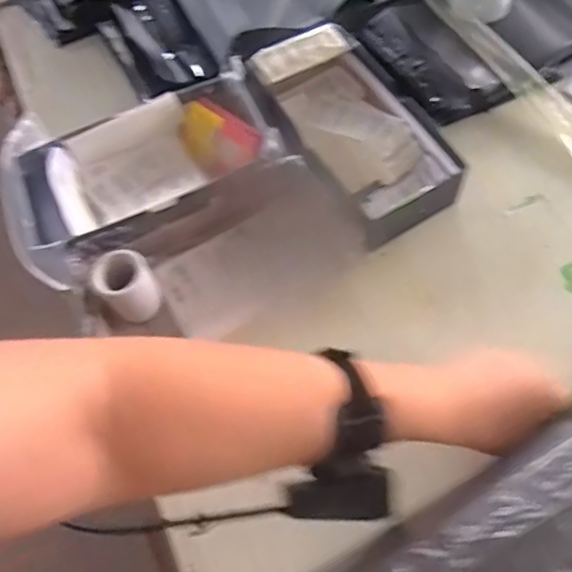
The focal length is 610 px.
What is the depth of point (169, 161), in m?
0.529
